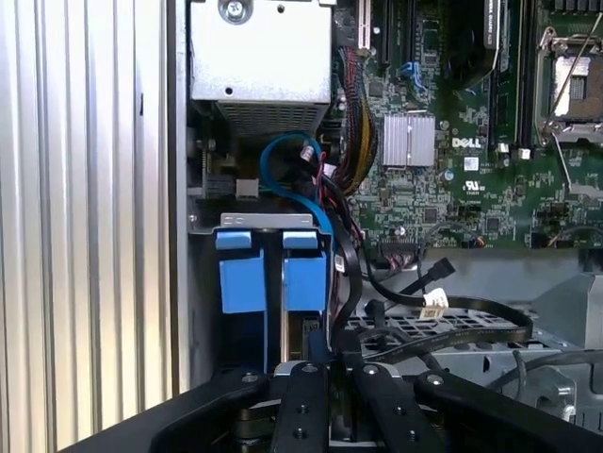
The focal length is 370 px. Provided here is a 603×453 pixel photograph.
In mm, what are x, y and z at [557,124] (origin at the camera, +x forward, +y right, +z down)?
(319, 221, -92)

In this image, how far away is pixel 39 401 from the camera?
12.77 inches

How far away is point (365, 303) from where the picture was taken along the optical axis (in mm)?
332

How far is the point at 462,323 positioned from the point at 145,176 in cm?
29.4

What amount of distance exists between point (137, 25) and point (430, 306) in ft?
1.118

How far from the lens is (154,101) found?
12.57 inches

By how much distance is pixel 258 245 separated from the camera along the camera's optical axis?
0.605ft

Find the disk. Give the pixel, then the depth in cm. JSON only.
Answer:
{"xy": [243, 283], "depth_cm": 17.9}

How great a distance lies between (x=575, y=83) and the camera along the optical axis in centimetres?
32.1

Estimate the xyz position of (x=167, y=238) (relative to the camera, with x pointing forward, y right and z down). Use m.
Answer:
(0.326, -0.118, 0.007)

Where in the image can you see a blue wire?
(307, 202)

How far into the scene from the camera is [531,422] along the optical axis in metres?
0.084

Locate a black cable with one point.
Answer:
(352, 276)

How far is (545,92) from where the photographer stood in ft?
1.050

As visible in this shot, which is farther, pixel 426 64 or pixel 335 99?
pixel 426 64

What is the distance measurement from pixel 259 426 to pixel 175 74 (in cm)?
13.9

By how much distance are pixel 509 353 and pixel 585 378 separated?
60 millimetres

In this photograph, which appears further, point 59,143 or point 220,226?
point 59,143

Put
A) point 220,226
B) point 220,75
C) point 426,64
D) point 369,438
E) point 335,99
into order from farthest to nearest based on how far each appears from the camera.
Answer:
1. point 426,64
2. point 335,99
3. point 220,226
4. point 220,75
5. point 369,438

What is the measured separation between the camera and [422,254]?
320 millimetres
